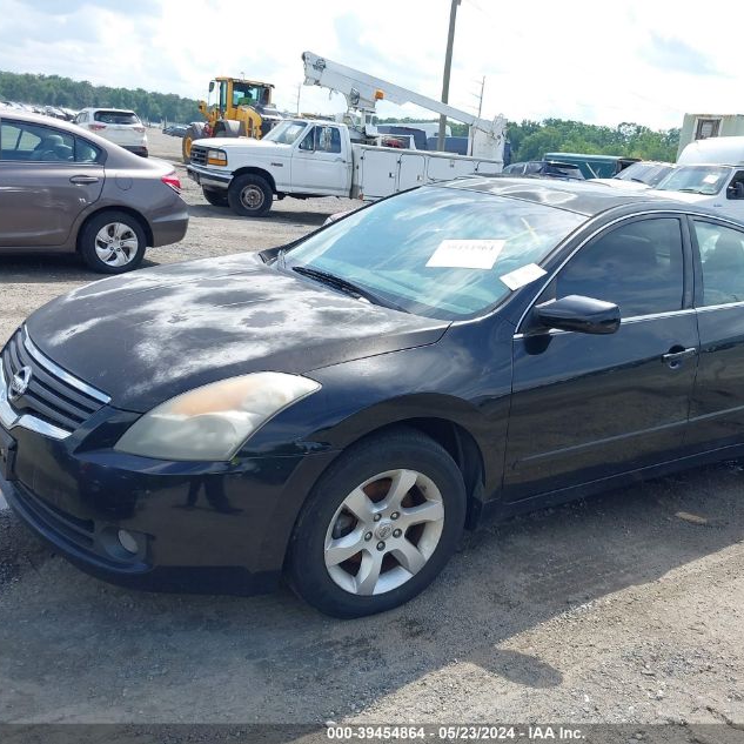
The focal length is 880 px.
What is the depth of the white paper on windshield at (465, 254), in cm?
405.9
